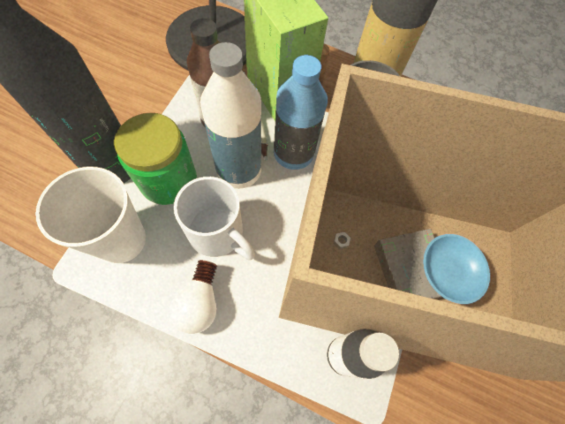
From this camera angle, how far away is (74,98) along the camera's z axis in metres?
0.355

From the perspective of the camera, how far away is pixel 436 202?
47.8 centimetres

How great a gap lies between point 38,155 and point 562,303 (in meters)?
0.689

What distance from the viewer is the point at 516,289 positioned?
0.460 metres

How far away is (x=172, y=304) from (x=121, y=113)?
321mm

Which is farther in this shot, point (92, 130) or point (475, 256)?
point (475, 256)

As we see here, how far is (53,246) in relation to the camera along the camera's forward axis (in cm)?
46.3

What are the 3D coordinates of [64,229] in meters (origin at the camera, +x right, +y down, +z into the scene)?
(-0.243, 0.019, 0.398)

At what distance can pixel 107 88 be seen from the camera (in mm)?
568

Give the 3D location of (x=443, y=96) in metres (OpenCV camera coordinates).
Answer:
(0.142, -0.102, 0.315)

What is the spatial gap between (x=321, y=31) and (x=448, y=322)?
35.9cm

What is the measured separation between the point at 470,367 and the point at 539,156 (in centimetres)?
25.7

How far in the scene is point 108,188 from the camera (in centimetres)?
41.5

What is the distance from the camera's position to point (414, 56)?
1.629 metres

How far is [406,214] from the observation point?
1.659ft

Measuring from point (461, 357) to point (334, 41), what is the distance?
5.145 feet

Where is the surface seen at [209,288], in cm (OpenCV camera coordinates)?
(-8.5, 8.9, 41.8)

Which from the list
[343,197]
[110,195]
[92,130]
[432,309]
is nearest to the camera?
[432,309]

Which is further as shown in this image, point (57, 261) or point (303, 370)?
point (57, 261)

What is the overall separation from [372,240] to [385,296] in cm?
25.4

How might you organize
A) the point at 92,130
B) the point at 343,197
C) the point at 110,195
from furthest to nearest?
the point at 343,197 > the point at 110,195 > the point at 92,130

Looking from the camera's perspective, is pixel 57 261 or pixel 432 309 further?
pixel 57 261

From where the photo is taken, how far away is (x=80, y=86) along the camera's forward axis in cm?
35.4
